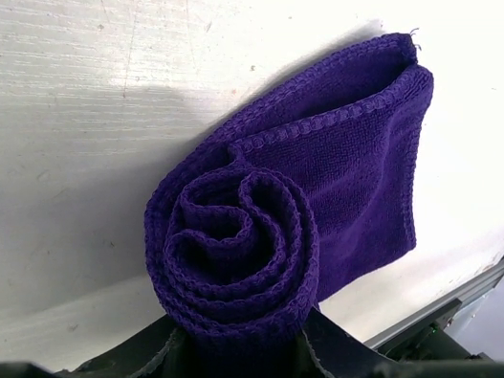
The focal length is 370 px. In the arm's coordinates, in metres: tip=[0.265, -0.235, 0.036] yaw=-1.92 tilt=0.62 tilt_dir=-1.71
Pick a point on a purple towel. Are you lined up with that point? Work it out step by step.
Purple towel: at (340, 161)
Where the gripper would land if lowered vertically: (216, 243)
Offset right in the image ~ 0.048 m
Offset up in the image ~ 0.037 m
Image right, in the arm's axes = (cos(yaw), sin(yaw)) = (cos(-1.92), sin(-1.92)) = (-0.342, -0.940)
Image up, in the arm's axes = (-sin(yaw), cos(yaw)) = (0.940, -0.342)
Move = offset right * image right + offset up * image up = 0.048 * (-0.342, -0.940) + 0.037 * (0.940, -0.342) = (0.018, -0.058) m
Goal = tip + move = (0.265, -0.235) + (0.018, -0.058) = (0.283, -0.293) m
Length of the move = sqrt(0.018**2 + (-0.058)**2) = 0.061 m
Lined up (within 0.02 m)? 0.061 >= 0.02, so no
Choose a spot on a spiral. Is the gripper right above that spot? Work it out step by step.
Spiral: at (236, 248)
Where the gripper would land if lowered vertically: (216, 243)
Offset right in the image ~ -0.015 m (measured in the arm's xy plane; from this camera angle, the point appears right of the landing spot)
Offset up in the image ~ 0.044 m
Image right, in the arm's axes = (cos(yaw), sin(yaw)) = (cos(-1.92), sin(-1.92)) = (-0.342, -0.940)
Image up, in the arm's axes = (-sin(yaw), cos(yaw)) = (0.940, -0.342)
Move = offset right * image right + offset up * image up = -0.015 * (-0.342, -0.940) + 0.044 * (0.940, -0.342) = (0.046, -0.001) m
Goal = tip + move = (0.265, -0.235) + (0.046, -0.001) = (0.311, -0.236) m
Length of the move = sqrt(0.046**2 + (-0.001)**2) = 0.046 m
Lined up (within 0.02 m)? 0.046 >= 0.02, so no
